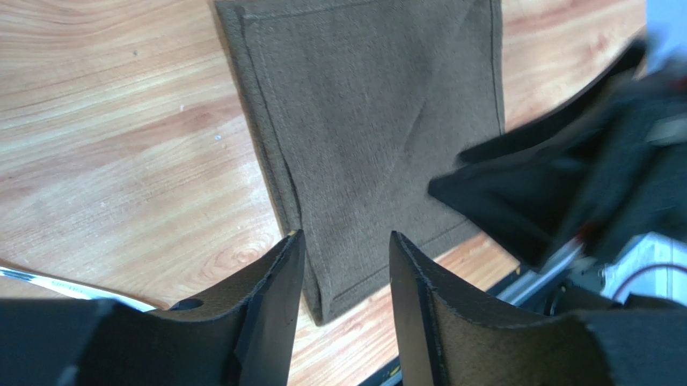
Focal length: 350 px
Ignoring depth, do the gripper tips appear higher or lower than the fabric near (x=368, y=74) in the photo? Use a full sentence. In the photo, the gripper tips appear lower than the fabric near (x=368, y=74).
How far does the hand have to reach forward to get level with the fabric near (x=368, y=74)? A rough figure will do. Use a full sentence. Only counting the approach direction, the fabric near (x=368, y=74) is forward of the fingertip plane by 7 inches.
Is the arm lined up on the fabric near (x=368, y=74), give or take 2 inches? Yes.
